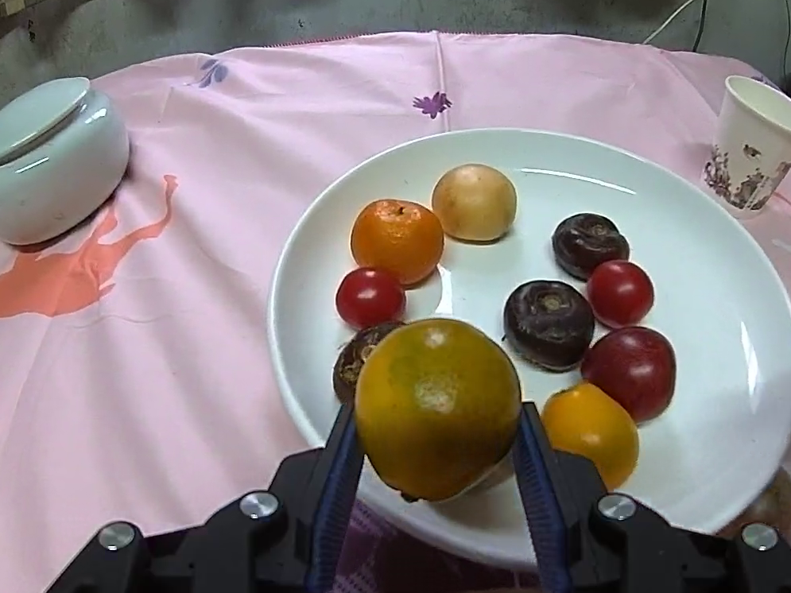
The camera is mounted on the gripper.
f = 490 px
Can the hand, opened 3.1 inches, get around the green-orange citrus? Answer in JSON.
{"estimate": true}
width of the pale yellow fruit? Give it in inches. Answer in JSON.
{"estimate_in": 1.8}
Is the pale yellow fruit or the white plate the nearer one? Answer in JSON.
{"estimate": "white plate"}
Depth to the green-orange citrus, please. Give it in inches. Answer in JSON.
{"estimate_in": 3.8}
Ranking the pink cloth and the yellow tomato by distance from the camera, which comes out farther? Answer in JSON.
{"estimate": "pink cloth"}
